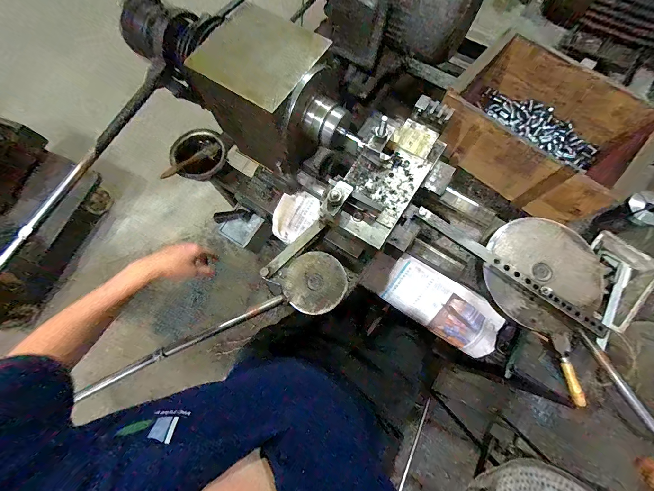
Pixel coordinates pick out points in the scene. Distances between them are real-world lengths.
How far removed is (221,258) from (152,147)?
733 mm

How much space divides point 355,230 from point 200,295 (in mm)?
1117

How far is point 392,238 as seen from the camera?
49.0 centimetres

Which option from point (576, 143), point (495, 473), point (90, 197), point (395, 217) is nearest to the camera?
point (395, 217)

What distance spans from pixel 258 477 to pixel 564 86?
34.17 inches

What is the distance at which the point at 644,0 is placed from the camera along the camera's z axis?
2.016 ft

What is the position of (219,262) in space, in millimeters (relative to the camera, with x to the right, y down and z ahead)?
(-510, 82, 1334)

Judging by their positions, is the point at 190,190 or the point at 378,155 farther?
the point at 190,190

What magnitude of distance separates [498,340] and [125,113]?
83.5cm

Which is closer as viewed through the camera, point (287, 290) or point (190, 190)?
point (287, 290)

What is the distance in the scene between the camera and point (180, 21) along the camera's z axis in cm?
49.6

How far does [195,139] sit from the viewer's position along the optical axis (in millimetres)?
686

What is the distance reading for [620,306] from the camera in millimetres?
549

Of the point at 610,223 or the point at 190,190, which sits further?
the point at 190,190

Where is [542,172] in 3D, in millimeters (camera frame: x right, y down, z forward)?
(413, -139, 537)

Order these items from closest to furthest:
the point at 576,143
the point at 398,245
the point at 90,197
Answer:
the point at 398,245
the point at 576,143
the point at 90,197

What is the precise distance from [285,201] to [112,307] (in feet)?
1.244

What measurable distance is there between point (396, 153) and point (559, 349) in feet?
1.643

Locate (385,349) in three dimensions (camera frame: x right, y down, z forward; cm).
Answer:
(12.7, 22.4, 60.9)

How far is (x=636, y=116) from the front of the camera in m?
0.560

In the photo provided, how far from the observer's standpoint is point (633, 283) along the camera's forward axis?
0.559 meters

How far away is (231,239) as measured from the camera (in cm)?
75.0

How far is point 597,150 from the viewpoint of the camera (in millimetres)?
634
